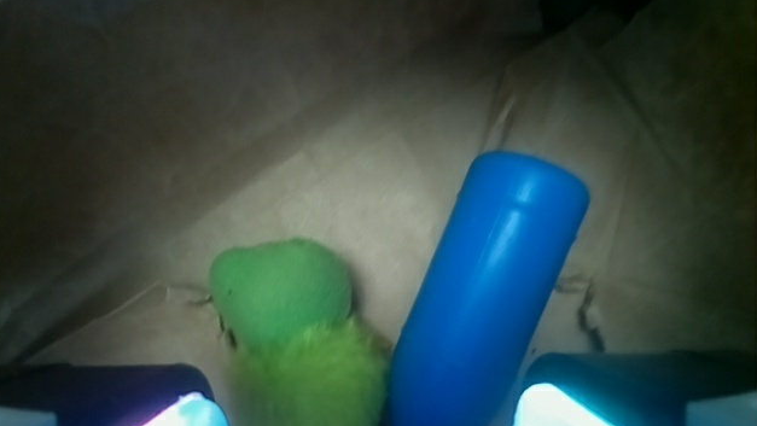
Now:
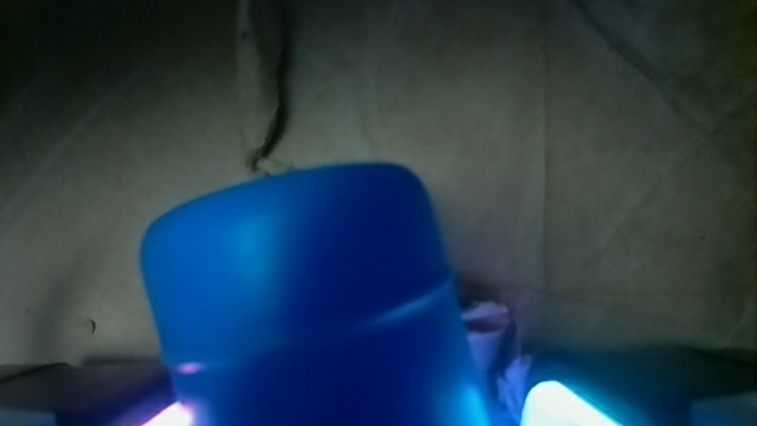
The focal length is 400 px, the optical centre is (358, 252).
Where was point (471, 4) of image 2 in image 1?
[601, 123]
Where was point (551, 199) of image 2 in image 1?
[619, 232]
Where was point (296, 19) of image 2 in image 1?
[508, 109]
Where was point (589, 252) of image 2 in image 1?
[633, 263]
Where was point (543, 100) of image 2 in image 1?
[626, 181]
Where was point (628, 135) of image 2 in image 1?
[666, 208]
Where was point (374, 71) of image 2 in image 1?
[543, 147]
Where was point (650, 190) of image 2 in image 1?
[671, 238]
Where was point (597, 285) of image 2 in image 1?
[633, 280]
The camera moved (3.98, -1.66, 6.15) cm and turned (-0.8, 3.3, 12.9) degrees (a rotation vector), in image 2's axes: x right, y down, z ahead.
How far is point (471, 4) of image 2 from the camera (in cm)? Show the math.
Same point in image 1: (601, 123)
Lens distortion: too large to triangulate
Depth by eye ≈ 6.4 cm
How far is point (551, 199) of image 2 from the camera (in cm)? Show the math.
Same point in image 1: (619, 232)
Lens distortion: too large to triangulate
Depth by eye ≈ 6.4 cm
